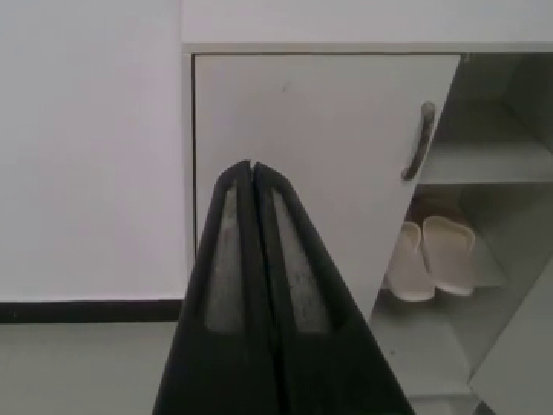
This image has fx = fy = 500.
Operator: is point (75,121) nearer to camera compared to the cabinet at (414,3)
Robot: No.
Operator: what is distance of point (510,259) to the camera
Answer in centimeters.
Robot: About 87.0 centimeters.
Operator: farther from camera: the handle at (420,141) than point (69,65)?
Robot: No.
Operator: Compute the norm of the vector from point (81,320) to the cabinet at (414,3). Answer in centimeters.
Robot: ~93.8 centimeters
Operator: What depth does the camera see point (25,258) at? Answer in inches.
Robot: 38.3 inches.
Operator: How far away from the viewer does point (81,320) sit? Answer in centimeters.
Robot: Maybe 110.7 centimeters.
